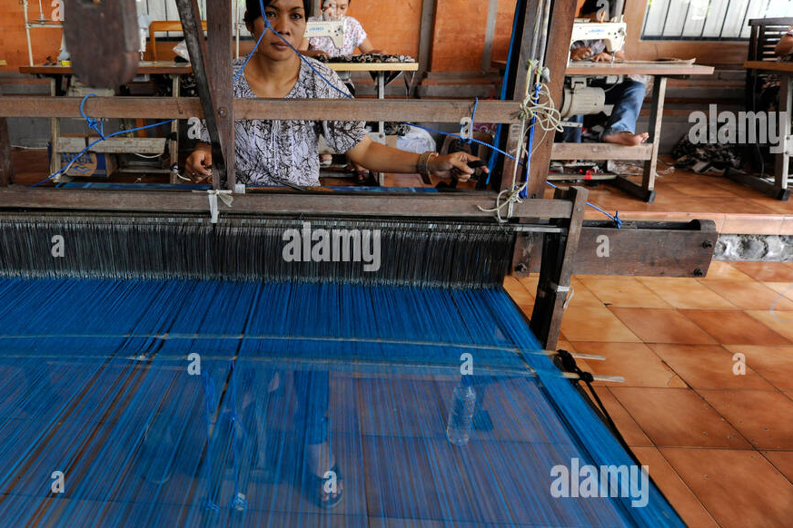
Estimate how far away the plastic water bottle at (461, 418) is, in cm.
123.5
